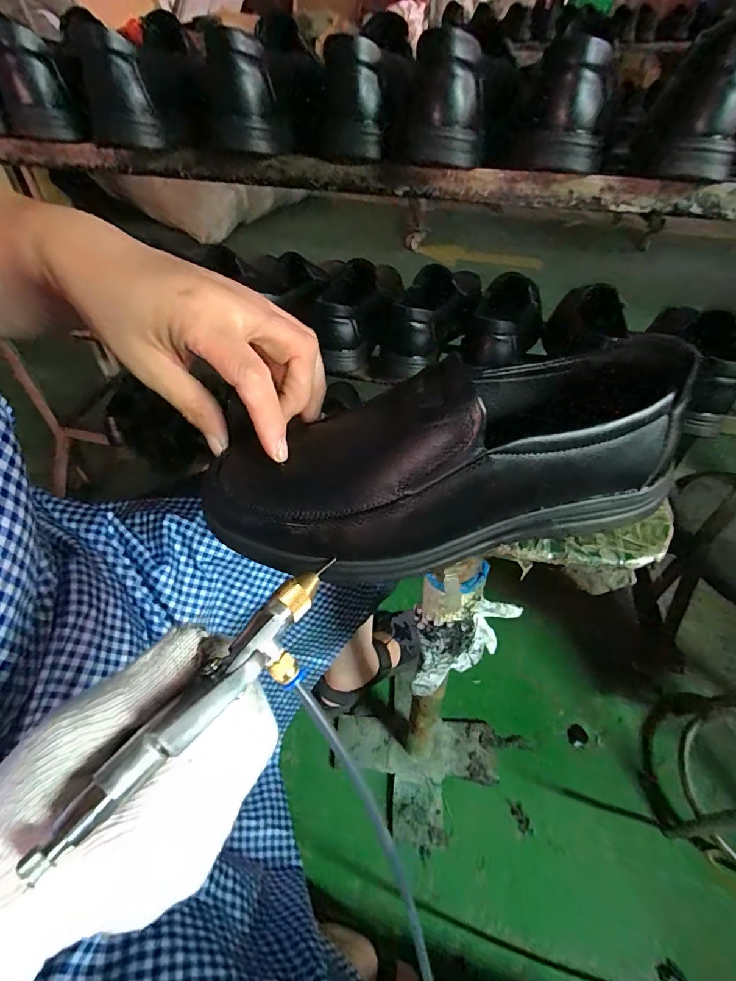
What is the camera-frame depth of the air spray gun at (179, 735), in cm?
17.0
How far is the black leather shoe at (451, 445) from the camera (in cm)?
24.1
